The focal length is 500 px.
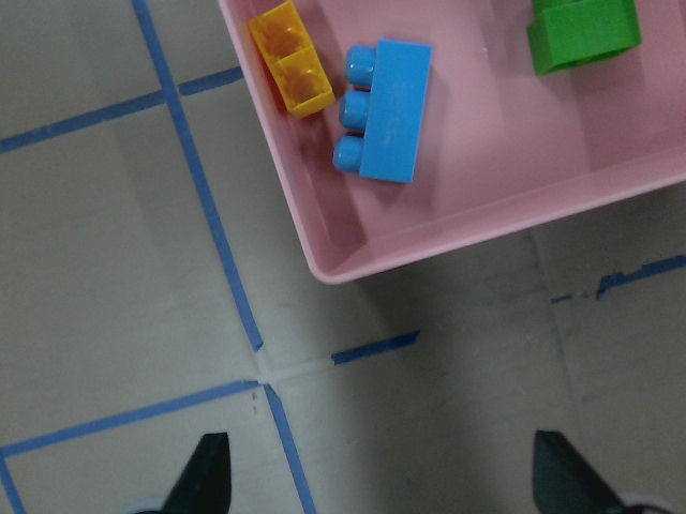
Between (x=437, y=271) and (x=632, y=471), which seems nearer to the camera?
(x=437, y=271)

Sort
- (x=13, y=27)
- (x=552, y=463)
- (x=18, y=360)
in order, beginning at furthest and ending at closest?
(x=18, y=360) > (x=13, y=27) > (x=552, y=463)

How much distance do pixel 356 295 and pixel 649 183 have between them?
8.43 inches

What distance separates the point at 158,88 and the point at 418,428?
338 mm

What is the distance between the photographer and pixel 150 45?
365mm

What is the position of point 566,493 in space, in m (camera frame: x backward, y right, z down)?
(-0.117, 0.050, 0.056)

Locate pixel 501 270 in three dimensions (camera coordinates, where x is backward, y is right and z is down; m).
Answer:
(-0.398, 0.118, 0.012)

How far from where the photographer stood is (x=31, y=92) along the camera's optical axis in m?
0.371

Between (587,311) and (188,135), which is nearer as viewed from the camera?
(188,135)

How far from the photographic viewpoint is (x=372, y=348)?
16.04 inches

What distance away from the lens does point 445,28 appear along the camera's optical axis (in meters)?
0.363

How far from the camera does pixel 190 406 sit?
0.415m

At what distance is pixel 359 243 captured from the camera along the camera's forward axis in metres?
0.392

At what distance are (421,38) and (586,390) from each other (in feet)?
1.027

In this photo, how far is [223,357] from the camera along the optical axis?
408 mm

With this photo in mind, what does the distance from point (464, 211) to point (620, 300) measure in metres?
0.148

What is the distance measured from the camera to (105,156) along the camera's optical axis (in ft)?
1.244

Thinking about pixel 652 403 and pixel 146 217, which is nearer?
pixel 146 217

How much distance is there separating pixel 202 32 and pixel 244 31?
3.08 inches

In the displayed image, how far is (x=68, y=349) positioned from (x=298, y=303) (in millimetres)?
192

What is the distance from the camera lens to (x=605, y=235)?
394 mm

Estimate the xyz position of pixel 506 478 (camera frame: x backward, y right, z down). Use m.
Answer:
(-0.432, 0.134, 0.192)

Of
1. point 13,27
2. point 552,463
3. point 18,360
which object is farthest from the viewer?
point 18,360
